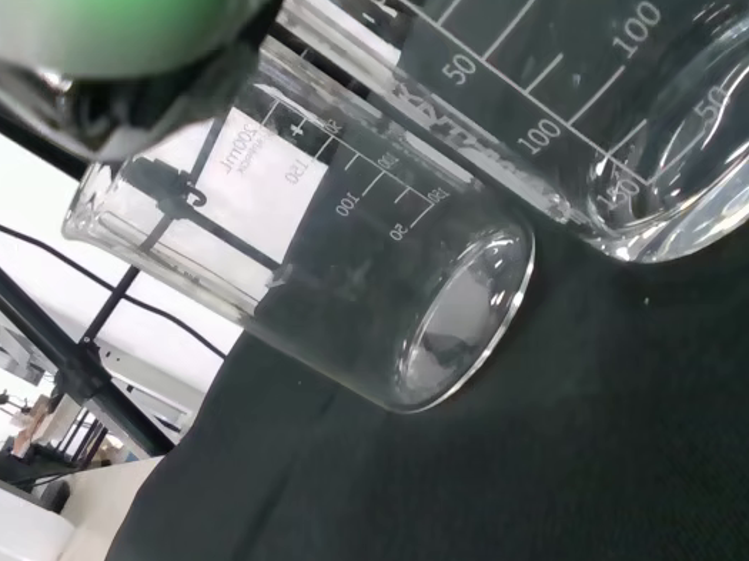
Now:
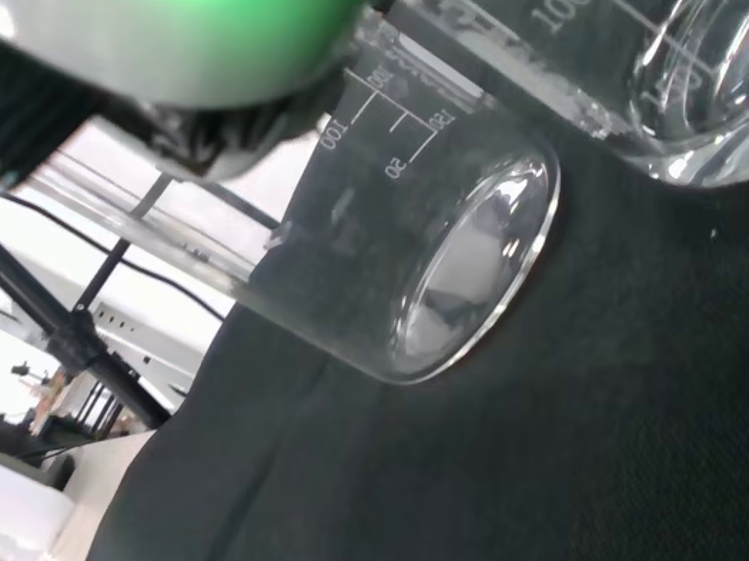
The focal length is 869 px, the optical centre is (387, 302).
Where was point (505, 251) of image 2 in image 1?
[493, 301]
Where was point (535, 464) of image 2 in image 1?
[514, 474]
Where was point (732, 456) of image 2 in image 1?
[653, 463]
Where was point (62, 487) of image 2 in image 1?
[59, 512]
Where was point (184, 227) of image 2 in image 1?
[228, 281]
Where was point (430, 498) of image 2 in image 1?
[430, 504]
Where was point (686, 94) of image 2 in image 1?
[630, 197]
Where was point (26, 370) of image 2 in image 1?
[5, 398]
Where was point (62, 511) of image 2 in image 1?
[63, 534]
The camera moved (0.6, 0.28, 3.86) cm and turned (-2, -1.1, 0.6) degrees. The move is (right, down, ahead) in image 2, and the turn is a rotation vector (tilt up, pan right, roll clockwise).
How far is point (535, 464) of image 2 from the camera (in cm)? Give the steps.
Same point in image 1: (514, 474)
Lens distortion: small
With the camera's turn undone = (514, 474) rotated by (2, 1.1, -0.6) degrees = (532, 442)
Parallax in y = 442 - 464 = -22 px
Pixels from centre = 442 - 302 = 140 px
Depth = (focal length · move down - pixels from centre · move ahead) / parallax = (869 · 0.28 - 140 · 3.86) / (-22) = (243.32 - 540.4) / (-22) = -297.08 / (-22) = 13.5 cm
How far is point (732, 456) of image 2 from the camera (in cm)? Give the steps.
Same point in image 1: (653, 463)
Lens distortion: small
With the camera's turn undone = (653, 463) rotated by (2, 1.1, -0.6) degrees = (671, 430)
Parallax in x = 671 - 732 = -61 px
Pixels from centre = 671 - 387 = 284 px
Depth = (focal length · move right - pixels from centre · move ahead) / parallax = (869 · 0.6 - 284 · 3.86) / (-61) = (521.4 - 1096.24) / (-61) = -574.84 / (-61) = 9.4 cm
